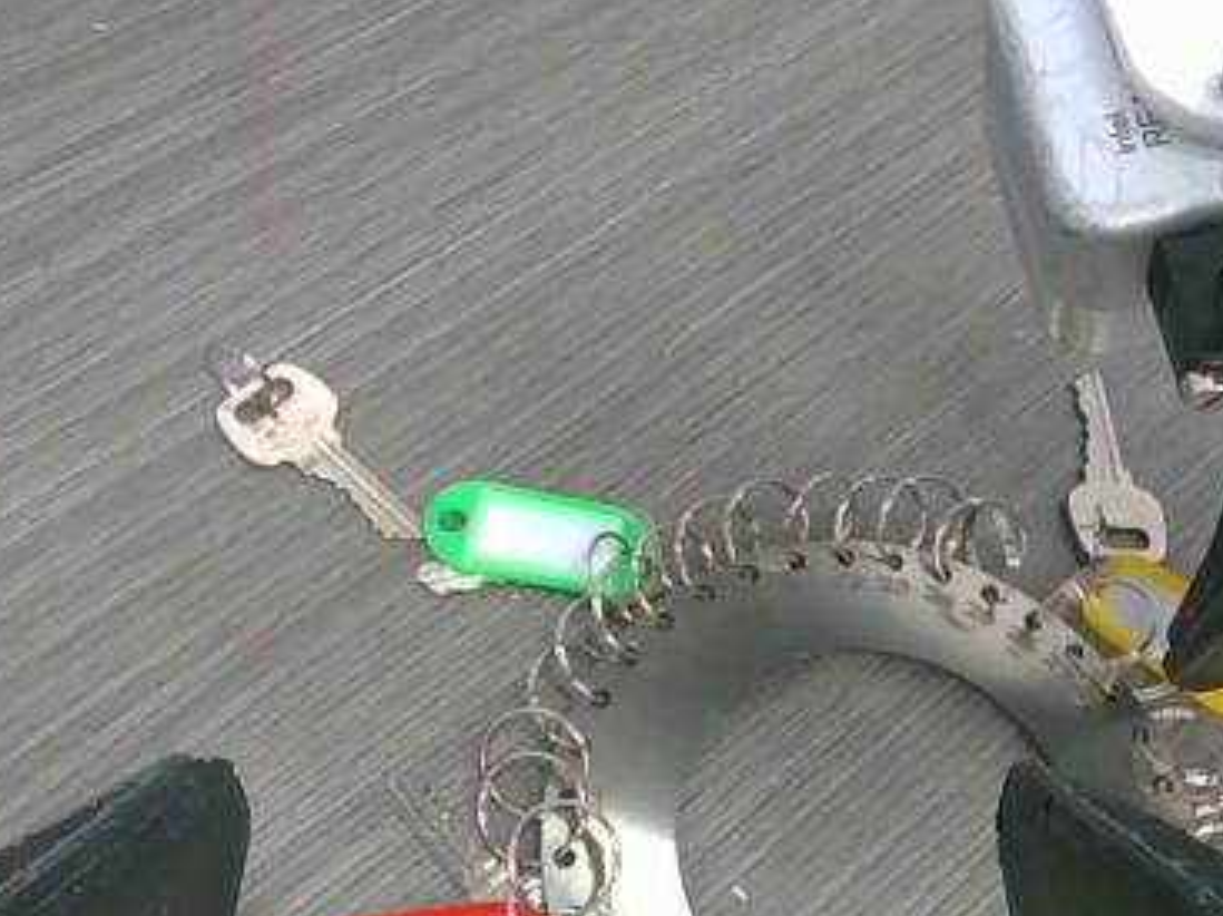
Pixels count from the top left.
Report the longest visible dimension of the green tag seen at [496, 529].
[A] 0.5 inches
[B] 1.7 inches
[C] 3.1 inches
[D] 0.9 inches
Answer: B
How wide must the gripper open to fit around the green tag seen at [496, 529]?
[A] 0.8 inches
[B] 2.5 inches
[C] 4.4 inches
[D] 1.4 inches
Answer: A
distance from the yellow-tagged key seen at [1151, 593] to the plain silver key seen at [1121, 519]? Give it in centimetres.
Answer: 1.9 centimetres
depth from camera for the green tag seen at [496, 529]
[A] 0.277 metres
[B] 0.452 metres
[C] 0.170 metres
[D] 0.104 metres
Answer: A
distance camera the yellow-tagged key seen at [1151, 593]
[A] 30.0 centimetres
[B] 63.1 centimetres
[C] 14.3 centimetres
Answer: A
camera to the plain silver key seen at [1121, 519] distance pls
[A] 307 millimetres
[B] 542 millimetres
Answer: A
